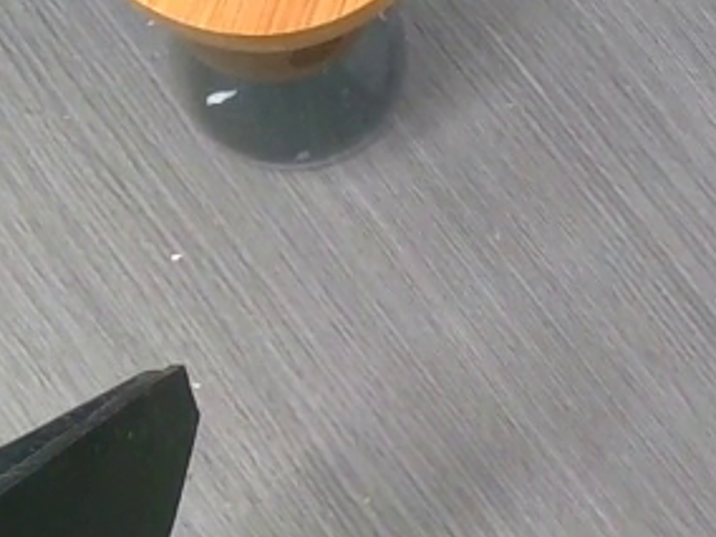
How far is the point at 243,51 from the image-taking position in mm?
284

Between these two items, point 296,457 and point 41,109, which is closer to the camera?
point 296,457

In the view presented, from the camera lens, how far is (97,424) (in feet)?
0.400

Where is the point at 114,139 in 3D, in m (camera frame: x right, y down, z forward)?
(-0.092, -0.049, 0.394)

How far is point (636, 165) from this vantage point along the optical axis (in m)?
0.384

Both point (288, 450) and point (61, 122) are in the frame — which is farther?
point (61, 122)

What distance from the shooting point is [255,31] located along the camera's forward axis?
0.248 metres

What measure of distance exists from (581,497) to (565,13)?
193mm

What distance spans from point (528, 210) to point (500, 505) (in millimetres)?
114

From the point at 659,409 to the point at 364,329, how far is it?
0.117m

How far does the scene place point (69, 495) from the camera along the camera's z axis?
0.111 meters

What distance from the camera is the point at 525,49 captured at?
0.394m

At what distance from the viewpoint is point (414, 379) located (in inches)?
14.71

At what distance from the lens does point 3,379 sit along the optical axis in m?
0.380

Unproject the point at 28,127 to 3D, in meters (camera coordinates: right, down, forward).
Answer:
(-0.125, -0.054, 0.396)

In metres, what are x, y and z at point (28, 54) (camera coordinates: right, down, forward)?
(-0.126, -0.083, 0.401)

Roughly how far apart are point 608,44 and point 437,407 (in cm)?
16.2

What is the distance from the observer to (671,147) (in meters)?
0.384

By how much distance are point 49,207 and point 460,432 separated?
0.177 m
